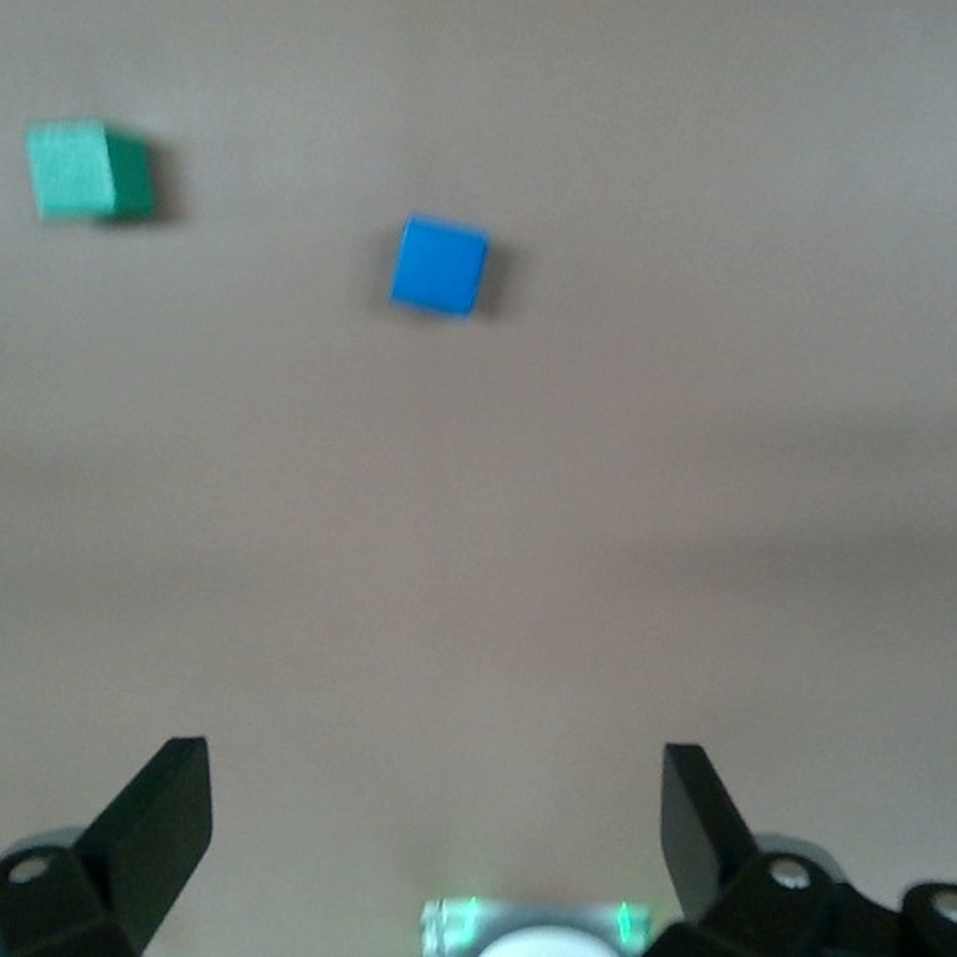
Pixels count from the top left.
Input: For a grab at the centre of this view, which way should the robot correct to get the green cube @ (88, 170), right or left?
[A] right [B] left
Output: B
Input: From the camera's view, a person staring at the blue block @ (443, 254) hears 'look at the green cube @ (88, 170)'. Which way do they turn, left or right?
[A] left [B] right
Output: A
